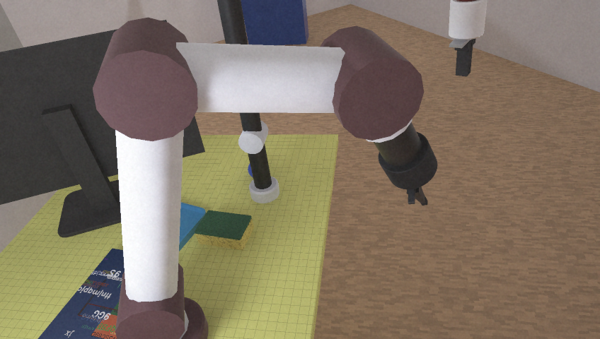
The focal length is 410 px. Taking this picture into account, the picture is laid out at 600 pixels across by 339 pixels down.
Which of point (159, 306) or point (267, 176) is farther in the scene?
point (267, 176)

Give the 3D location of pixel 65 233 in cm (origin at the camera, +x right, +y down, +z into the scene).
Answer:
(-53.8, 14.7, 94.5)

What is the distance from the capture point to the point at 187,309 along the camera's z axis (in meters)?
0.72

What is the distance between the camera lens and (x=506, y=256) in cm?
161.7

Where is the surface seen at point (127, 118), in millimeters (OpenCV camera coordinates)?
(-172, -51, 411)

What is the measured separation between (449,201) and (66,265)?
1.56 metres

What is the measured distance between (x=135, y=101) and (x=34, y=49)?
1.767ft

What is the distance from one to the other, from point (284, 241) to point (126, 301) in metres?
0.35

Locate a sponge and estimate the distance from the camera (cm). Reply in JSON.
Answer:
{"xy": [224, 229], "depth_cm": 86.2}

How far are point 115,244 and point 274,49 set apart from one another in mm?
675

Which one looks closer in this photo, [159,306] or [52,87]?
[159,306]

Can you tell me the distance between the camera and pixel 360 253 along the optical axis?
1.71m

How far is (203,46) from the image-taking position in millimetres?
433

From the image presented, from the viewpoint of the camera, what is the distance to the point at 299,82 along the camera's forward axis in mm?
435

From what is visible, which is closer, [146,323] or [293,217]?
[146,323]

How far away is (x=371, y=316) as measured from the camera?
1473 millimetres

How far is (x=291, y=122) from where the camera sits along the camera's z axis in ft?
8.49

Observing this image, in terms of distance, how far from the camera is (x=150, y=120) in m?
0.42
